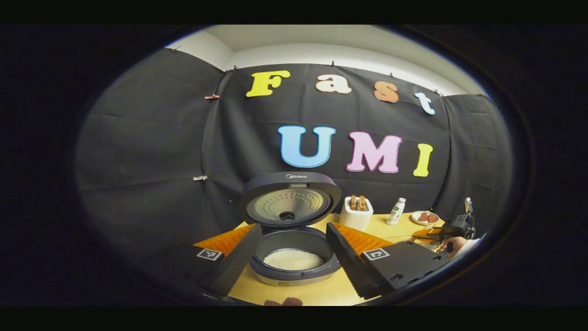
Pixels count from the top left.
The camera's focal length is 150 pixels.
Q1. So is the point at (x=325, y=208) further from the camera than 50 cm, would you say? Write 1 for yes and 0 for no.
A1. 0

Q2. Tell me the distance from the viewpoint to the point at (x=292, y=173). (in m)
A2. It's about 0.29 m away.

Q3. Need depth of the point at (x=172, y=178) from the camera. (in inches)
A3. Depth: 26 in.

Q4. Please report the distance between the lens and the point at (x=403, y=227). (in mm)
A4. It's 559 mm away.

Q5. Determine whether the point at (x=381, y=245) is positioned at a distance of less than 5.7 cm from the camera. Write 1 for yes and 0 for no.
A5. 0

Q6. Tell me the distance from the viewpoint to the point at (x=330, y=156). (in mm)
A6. Maybe 838 mm.

